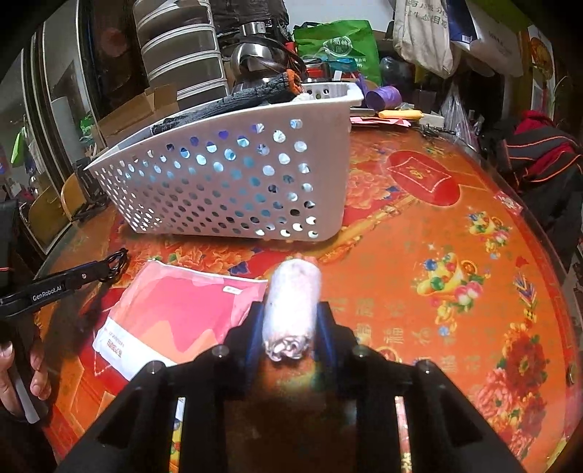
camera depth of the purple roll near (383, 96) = 0.412 m
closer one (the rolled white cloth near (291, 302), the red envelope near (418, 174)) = the rolled white cloth
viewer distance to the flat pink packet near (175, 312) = 0.147 m
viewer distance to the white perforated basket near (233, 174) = 0.145 m
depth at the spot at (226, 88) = 0.534 m
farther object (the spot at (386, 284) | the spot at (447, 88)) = the spot at (447, 88)
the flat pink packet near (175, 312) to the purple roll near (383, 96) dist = 0.584 m
